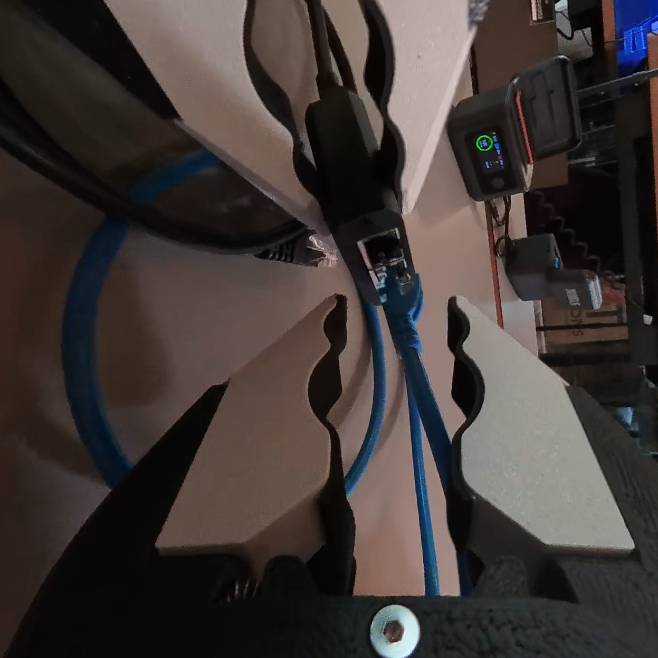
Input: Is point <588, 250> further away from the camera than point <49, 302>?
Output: yes
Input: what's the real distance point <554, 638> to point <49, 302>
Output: approx. 12.4 centimetres
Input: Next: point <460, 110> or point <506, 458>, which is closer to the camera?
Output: point <506, 458>
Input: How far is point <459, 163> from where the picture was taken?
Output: approx. 33.9 centimetres
